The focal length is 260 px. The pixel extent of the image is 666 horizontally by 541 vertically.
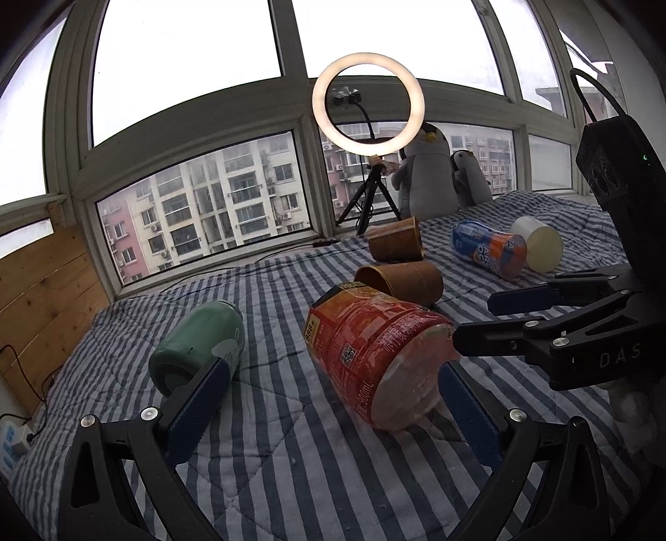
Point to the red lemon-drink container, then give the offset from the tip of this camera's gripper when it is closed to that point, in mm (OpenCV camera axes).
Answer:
(377, 354), offset (23, 3, 3)

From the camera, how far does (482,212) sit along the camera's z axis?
1.948 ft

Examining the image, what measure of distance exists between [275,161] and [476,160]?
2.026 ft

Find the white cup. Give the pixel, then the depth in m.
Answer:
[537,244], 0.284 m

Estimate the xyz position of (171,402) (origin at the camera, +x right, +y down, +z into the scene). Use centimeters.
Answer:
(-5.6, 4.1, 6.9)

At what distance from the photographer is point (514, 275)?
0.30 meters

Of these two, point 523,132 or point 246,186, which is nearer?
point 246,186

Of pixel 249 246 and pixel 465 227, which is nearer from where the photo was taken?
pixel 465 227

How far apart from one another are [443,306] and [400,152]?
1.775ft

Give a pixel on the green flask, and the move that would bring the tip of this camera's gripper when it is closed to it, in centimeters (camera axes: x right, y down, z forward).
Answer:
(198, 346), offset (-11.2, 1.7, 5.7)

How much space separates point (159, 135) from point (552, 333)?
29.94 inches

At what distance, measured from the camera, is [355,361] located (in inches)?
5.58

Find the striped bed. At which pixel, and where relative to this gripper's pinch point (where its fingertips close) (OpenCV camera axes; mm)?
(291, 458), offset (-29, 86, 16)

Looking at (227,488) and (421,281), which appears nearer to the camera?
(227,488)

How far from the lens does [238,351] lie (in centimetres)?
23.4

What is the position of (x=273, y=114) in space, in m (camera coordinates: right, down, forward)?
(-0.149, -0.415, 0.517)

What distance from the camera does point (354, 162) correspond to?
0.66 metres

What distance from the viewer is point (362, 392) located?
0.431ft

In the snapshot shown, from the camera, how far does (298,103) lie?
51.9 cm

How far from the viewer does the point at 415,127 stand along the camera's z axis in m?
0.46

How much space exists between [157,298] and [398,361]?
1.748 feet

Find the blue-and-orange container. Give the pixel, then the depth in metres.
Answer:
(489,248), 0.303 metres
